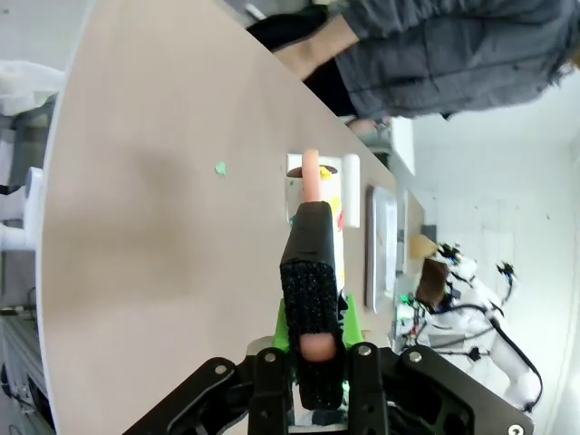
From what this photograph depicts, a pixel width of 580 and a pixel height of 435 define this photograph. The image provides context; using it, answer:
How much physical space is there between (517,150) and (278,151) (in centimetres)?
412.8

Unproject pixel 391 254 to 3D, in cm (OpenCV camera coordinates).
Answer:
(34.1, 7.1, 113.5)

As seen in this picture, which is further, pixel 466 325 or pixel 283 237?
pixel 466 325

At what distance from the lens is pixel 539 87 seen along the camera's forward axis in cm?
54.9

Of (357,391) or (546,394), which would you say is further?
(546,394)

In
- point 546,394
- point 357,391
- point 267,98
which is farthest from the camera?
point 546,394

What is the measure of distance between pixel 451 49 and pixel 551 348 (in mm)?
4097

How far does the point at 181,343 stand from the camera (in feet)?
1.004

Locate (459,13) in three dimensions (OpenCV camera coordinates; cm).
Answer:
(32.8, -44.4, 49.3)

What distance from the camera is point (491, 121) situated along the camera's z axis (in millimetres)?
3162

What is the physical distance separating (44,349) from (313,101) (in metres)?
0.557

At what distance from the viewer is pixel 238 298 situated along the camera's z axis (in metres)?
0.391

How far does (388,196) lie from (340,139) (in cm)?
43.2

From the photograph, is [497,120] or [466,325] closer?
[466,325]

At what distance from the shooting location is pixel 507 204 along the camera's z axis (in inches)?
136.21

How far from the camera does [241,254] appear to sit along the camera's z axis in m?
0.394

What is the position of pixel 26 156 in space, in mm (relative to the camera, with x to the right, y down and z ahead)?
(-813, -235, 727)

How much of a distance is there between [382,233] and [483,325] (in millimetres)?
603

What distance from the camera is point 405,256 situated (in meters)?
2.272

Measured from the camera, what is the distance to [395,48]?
0.588 meters

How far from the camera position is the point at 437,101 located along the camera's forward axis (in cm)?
68.0

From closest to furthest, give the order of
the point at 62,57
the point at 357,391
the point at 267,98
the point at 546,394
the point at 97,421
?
1. the point at 357,391
2. the point at 97,421
3. the point at 267,98
4. the point at 62,57
5. the point at 546,394

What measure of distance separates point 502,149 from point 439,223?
129.6 cm
